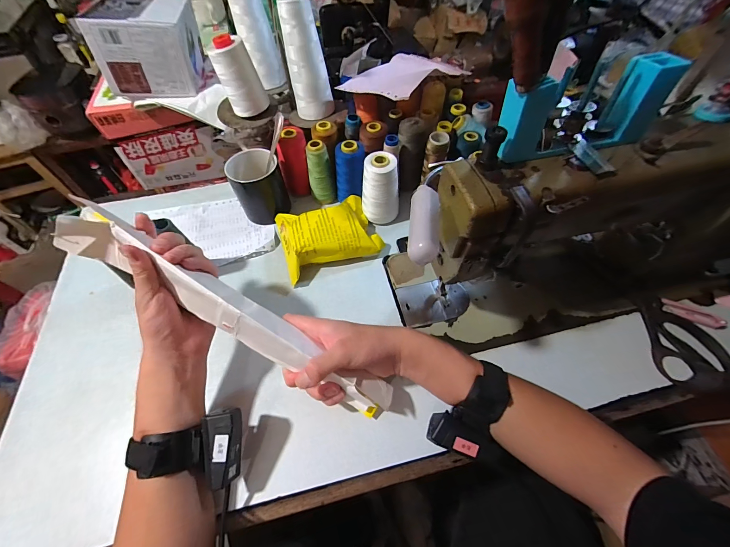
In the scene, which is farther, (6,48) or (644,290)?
(6,48)

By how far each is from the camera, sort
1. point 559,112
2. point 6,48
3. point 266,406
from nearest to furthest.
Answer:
point 559,112
point 266,406
point 6,48

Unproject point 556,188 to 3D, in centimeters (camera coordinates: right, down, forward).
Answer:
(15.8, -7.0, 25.3)

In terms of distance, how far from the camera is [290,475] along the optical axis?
334 millimetres

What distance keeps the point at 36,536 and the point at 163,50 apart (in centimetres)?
82.1

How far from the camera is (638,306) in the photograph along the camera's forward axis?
1.335 ft

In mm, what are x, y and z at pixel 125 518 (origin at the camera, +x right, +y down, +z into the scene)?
(-210, 214, 269)

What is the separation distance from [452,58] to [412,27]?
118.8 cm

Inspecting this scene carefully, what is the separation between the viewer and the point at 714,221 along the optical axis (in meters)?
0.334

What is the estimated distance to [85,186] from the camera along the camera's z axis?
1.511m

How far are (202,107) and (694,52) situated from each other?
889mm

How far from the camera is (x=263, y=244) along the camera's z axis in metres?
0.498

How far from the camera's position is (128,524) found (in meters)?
0.266

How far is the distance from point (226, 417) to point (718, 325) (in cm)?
60.1

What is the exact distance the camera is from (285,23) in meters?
0.463

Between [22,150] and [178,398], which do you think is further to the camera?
[22,150]

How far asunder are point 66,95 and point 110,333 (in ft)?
4.621

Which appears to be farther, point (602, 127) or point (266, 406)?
point (266, 406)

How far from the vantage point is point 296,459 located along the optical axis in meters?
0.341

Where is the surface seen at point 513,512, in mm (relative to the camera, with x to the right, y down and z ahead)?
(230, 371, 477)

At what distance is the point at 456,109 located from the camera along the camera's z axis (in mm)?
529

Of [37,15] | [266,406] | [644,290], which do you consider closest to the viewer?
[266,406]

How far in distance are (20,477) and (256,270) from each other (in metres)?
0.338
